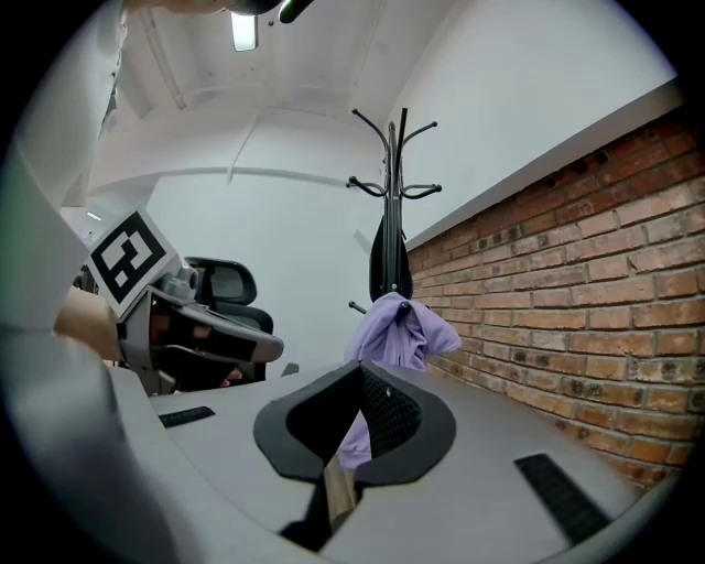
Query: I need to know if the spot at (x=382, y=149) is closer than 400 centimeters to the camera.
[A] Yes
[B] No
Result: [A] Yes
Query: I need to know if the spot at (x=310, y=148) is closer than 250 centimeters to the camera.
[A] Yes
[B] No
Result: [A] Yes
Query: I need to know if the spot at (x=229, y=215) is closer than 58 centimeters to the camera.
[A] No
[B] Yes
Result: [A] No
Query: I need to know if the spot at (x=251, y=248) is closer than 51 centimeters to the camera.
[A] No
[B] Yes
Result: [A] No
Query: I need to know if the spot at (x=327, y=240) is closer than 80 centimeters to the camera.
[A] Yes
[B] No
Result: [B] No
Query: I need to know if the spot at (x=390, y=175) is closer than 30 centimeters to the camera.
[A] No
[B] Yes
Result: [A] No
